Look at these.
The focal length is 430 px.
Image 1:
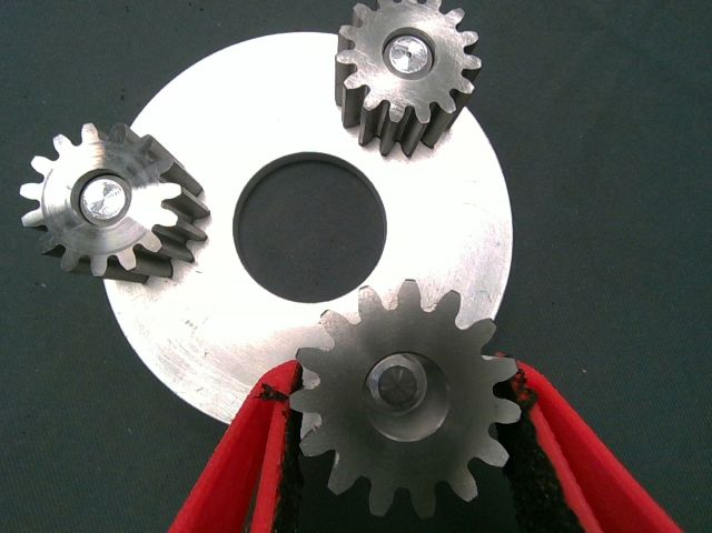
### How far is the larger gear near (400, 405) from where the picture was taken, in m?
0.085

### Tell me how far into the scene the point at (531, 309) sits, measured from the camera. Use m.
0.153

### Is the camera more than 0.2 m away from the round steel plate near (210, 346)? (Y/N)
N.

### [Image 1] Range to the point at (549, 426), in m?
0.076

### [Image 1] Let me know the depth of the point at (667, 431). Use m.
0.152

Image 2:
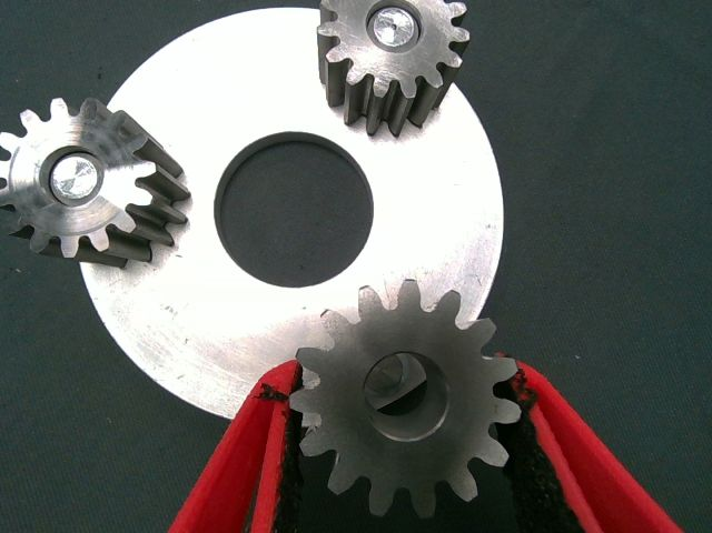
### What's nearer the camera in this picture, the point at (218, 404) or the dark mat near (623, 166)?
point at (218, 404)

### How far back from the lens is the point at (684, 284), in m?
0.154

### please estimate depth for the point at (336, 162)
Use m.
0.148

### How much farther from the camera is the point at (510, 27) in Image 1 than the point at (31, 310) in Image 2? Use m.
0.027

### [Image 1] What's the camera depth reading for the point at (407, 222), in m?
0.147

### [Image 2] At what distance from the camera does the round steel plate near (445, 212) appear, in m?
0.143

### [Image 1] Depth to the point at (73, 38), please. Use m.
0.155

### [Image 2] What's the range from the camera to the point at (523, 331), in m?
0.148

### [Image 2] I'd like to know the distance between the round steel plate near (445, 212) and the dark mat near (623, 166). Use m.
0.073

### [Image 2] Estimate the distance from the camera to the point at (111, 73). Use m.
0.148

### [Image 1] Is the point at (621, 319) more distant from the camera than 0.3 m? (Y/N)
N.

